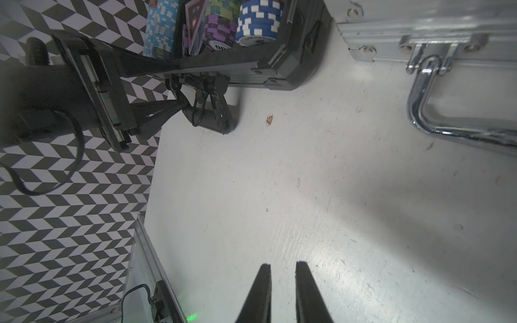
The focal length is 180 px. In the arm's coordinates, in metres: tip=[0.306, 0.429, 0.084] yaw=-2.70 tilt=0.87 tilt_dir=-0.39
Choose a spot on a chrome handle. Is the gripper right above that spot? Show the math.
Chrome handle: pixel (458, 126)
Spot straight below the gripper: (324, 241)
Gap right in the picture ≈ 0.083 m
Gap up in the picture ≈ 0.073 m
Picture right, in the arm's axes = (cos(yaw), sin(yaw)) = (cos(-2.70), sin(-2.70)) = (-0.904, -0.427)
Picture up, in the arm's axes = (-sin(yaw), cos(yaw)) = (0.427, -0.904)
Move = gap right × picture right + gap up × picture up = 0.083 × (-0.904, -0.427) + 0.073 × (0.427, -0.904) = (-0.044, -0.101) m
Target = tip + move = (0.306, 0.429) + (-0.044, -0.101) = (0.262, 0.328) m
Length of the move = √((-0.044)² + (-0.101)²) = 0.110 m
Lined up (within 0.02 m)? 0.110 ≥ 0.02, so no
